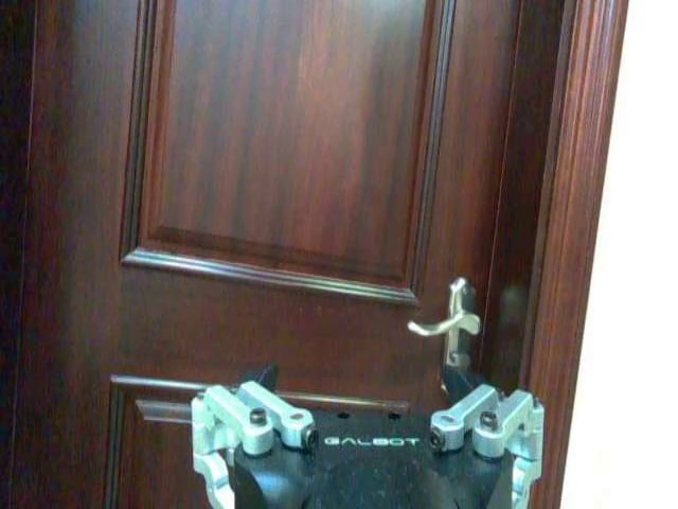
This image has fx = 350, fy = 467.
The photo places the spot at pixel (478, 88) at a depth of 56.6 centimeters.
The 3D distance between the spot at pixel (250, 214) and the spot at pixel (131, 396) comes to 26.2 centimeters.
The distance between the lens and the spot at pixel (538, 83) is 51.5 centimeters.
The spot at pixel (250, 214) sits 51.9 centimeters from the camera.
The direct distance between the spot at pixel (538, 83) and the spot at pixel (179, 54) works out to 52.6 centimeters.
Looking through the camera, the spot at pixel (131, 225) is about 49.0 centimeters away.
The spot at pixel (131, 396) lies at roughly 50.1 centimeters from the camera.
